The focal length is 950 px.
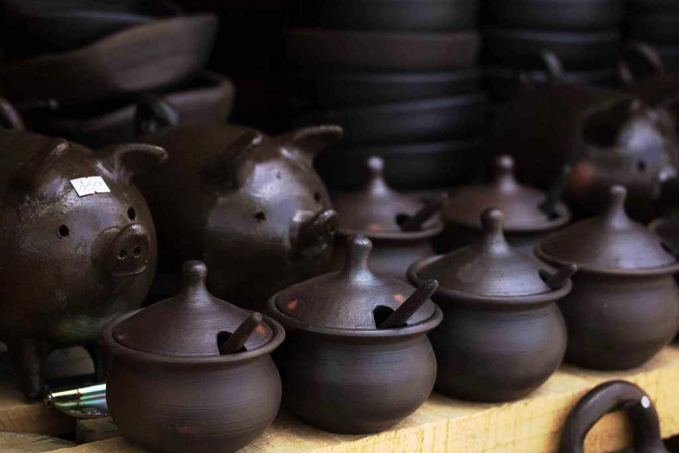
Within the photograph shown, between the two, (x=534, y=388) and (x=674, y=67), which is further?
(x=674, y=67)

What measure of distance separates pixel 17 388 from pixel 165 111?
729mm

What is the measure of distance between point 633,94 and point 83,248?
69.7 inches

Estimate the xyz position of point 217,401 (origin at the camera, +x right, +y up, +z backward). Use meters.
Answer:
(-0.19, -0.27, -1.47)

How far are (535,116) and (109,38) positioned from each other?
1.17 metres

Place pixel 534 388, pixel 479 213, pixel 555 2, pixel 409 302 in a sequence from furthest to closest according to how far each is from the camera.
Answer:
pixel 555 2
pixel 479 213
pixel 534 388
pixel 409 302

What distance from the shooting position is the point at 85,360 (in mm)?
2039

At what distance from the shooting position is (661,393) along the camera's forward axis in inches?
82.4

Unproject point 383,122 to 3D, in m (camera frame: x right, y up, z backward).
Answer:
(0.12, 0.29, -2.61)

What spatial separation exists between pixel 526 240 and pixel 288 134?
65 cm

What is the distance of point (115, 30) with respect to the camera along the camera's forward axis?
237 cm

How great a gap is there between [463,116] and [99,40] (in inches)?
40.7

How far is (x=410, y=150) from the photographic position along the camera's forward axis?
104 inches

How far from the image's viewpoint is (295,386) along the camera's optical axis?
1.65 meters

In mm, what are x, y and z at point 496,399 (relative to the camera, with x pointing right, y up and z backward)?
(305, -335, -1839)

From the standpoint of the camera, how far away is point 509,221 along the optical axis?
226cm

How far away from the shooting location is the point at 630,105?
2521 millimetres

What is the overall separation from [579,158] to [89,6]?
1.43 m

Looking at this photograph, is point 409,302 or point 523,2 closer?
point 409,302

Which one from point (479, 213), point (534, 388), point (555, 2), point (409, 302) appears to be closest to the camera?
point (409, 302)

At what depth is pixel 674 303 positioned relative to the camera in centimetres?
205

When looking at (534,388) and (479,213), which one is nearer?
(534,388)

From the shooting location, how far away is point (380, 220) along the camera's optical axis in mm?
2170
